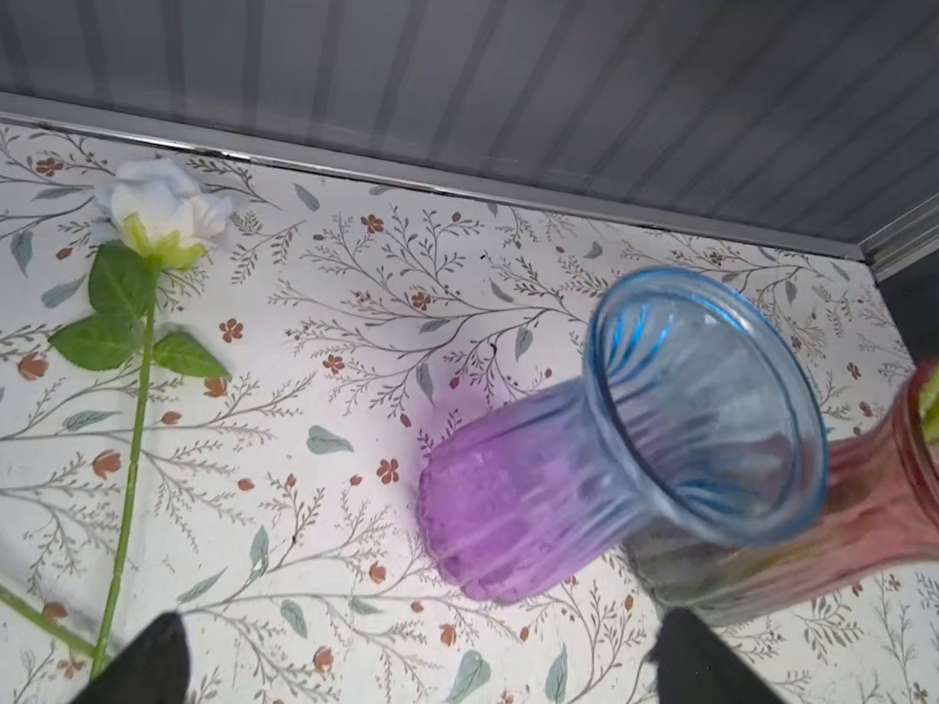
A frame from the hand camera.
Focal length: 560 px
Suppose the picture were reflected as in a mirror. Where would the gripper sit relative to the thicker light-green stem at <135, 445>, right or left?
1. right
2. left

2

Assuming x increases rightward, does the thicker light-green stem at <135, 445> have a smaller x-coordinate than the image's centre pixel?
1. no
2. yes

2

